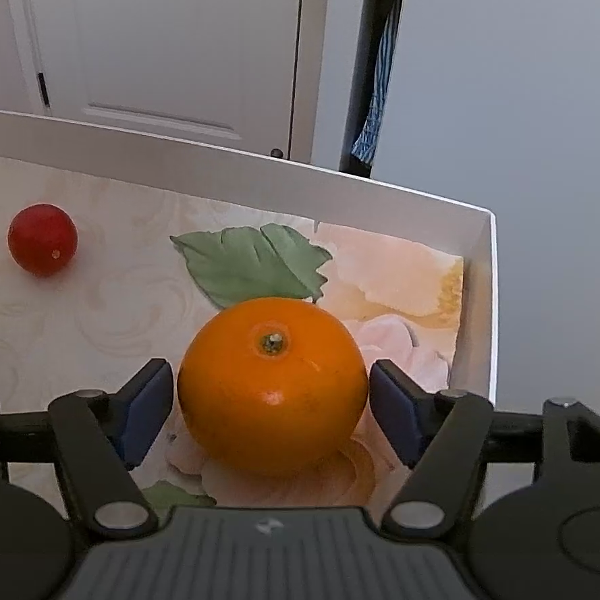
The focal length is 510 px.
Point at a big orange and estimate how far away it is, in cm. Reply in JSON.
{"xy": [273, 385], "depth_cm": 11.7}
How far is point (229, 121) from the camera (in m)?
1.26
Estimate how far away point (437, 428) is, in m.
0.09
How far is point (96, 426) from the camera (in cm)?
8.3
